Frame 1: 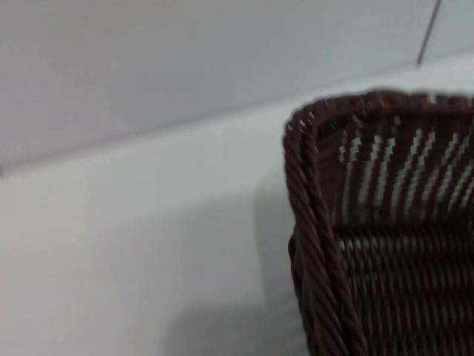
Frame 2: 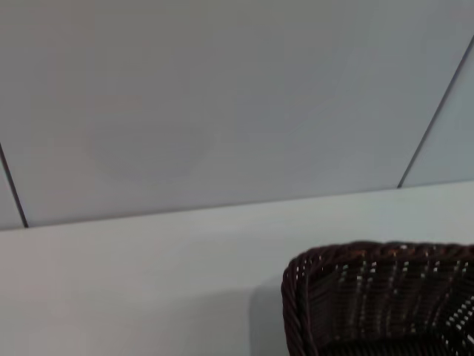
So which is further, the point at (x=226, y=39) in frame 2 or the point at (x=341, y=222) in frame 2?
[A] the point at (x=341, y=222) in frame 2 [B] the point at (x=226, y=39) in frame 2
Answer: [A] the point at (x=341, y=222) in frame 2
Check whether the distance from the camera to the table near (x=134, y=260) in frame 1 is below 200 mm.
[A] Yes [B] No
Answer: [B] No
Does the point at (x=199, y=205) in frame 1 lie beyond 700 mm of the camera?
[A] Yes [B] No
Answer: [B] No
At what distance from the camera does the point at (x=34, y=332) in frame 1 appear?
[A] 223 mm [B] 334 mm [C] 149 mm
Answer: [B] 334 mm
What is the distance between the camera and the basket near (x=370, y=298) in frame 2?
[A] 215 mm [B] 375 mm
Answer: [B] 375 mm
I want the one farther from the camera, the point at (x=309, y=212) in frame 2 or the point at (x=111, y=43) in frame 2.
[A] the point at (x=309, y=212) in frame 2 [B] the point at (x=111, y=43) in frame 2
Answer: [A] the point at (x=309, y=212) in frame 2
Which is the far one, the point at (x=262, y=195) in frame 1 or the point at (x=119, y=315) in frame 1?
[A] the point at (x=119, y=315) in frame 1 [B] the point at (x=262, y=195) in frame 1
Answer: [B] the point at (x=262, y=195) in frame 1
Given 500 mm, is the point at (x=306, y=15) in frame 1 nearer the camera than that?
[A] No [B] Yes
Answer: [B] Yes
